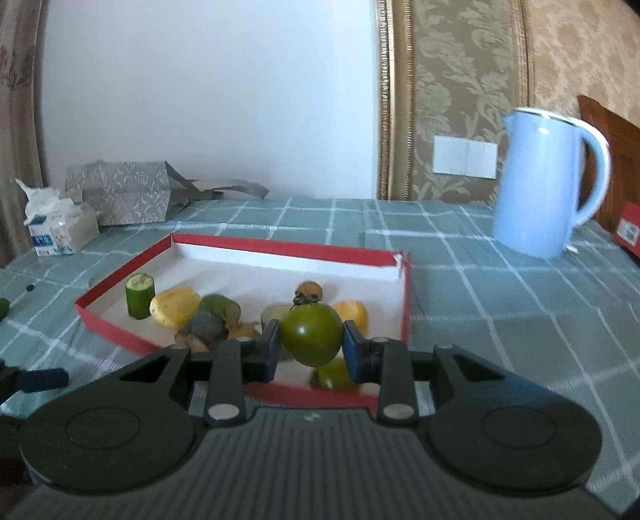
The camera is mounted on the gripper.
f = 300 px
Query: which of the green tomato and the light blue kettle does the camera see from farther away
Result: The light blue kettle
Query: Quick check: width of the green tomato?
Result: ~3.0 centimetres
